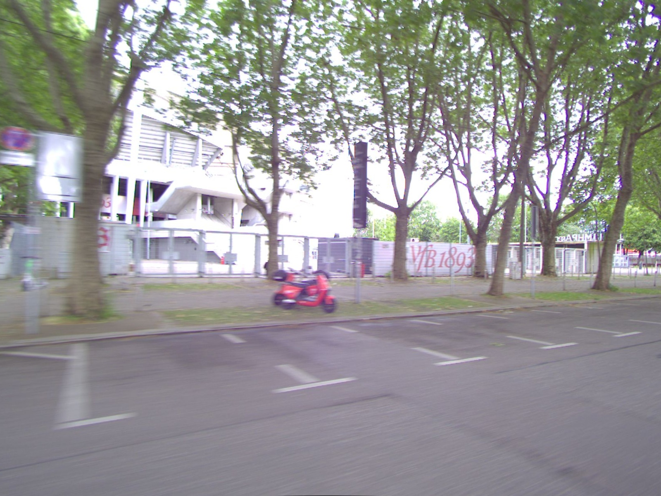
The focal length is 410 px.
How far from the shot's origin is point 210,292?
14.3 metres

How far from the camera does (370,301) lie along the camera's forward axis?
12.7m

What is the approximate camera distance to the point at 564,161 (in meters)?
27.0

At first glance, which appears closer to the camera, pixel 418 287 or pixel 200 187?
pixel 418 287

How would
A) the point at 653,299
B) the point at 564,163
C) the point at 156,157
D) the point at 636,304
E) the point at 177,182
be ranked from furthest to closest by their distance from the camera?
the point at 156,157 > the point at 177,182 > the point at 564,163 > the point at 653,299 > the point at 636,304

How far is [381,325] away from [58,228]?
2554 centimetres

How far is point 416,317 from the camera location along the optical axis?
1046 centimetres

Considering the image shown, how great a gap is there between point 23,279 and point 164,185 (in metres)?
55.6

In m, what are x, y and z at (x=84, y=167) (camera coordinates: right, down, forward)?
(-5.13, -1.61, 8.49)

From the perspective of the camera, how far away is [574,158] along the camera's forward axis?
28.4 meters

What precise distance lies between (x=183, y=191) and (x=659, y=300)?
5798 centimetres

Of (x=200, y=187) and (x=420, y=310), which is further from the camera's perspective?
(x=200, y=187)

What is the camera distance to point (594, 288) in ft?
62.8

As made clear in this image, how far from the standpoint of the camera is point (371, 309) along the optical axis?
11473mm

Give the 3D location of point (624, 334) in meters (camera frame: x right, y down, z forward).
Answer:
(5.86, 1.66, 8.11)

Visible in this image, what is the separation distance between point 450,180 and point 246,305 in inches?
709

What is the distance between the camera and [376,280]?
20.1 m

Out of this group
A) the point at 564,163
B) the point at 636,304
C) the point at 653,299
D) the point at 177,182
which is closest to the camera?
the point at 636,304

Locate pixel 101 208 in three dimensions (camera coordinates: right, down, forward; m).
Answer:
(-4.55, -0.76, 8.08)

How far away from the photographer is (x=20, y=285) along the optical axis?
14724mm

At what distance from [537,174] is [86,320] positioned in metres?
33.1

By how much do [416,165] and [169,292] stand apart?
21.2 meters

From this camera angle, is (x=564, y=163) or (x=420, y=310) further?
(x=564, y=163)
